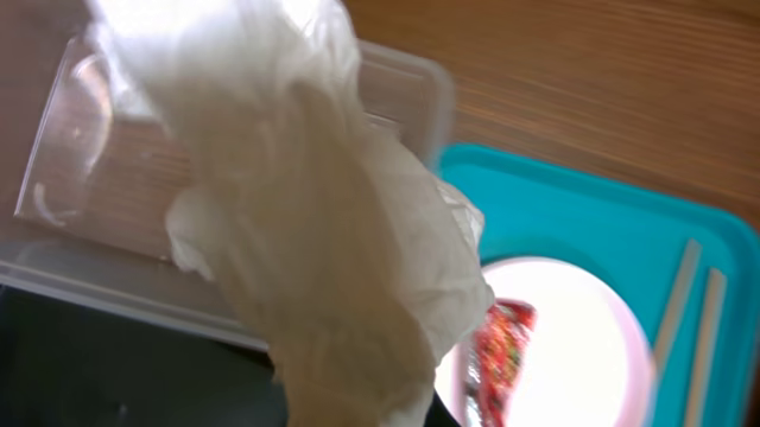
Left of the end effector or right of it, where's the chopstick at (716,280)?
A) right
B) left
A
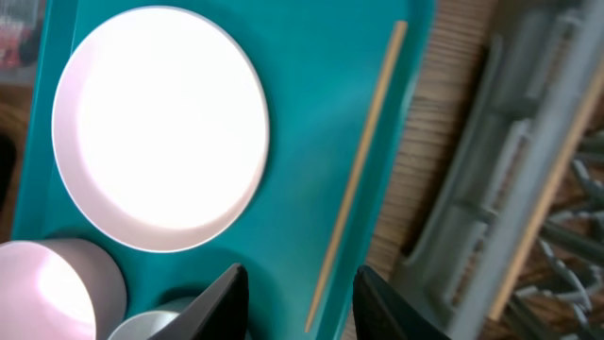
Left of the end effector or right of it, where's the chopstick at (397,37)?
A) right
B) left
A
